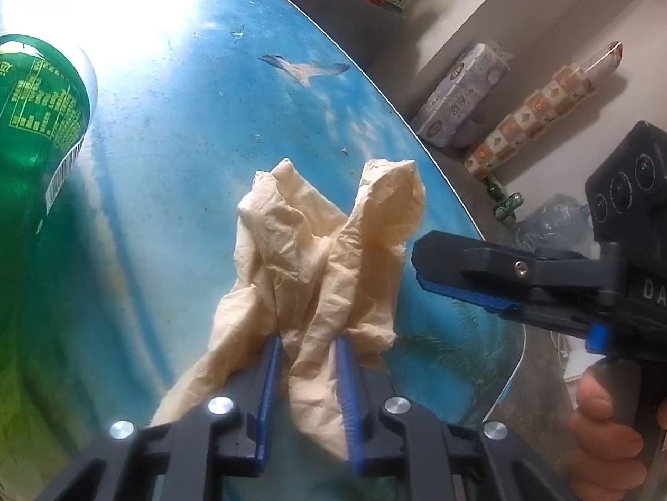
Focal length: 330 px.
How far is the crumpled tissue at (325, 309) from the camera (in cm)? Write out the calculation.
Physical size ≈ 6.2 cm
Edge pixels: (236, 273), (395, 337)
Size in pixels = √((395 − 236)² + (337 − 273)²) = 171 px
Distance from the camera = focal length × physical size / size in pixels = 330 × 6.2 / 171 = 12.0 cm
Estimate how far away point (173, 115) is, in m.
0.149
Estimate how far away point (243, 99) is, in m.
0.179
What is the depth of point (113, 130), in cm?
12.9
